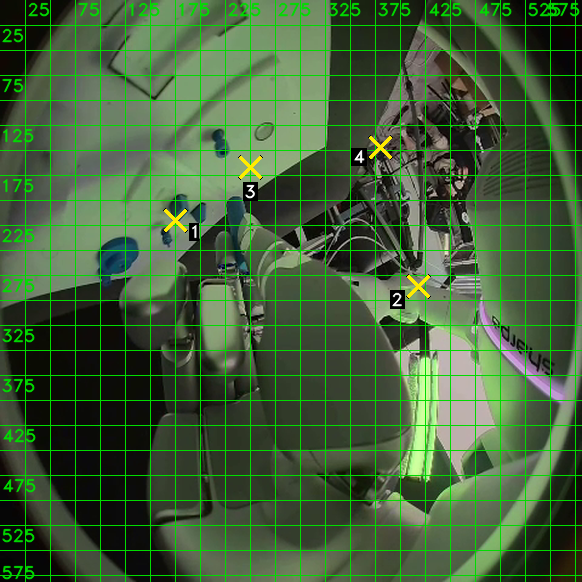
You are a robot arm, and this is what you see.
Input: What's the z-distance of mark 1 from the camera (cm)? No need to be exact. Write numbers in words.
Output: Sixteen centimetres.
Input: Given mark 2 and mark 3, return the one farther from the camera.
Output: Mark 2.
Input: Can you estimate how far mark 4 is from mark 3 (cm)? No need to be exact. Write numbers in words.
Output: One hundred forty-three centimetres.
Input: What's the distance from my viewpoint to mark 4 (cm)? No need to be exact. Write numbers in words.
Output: One hundred three centimetres.
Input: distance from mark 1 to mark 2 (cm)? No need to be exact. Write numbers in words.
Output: Fifty-five centimetres.
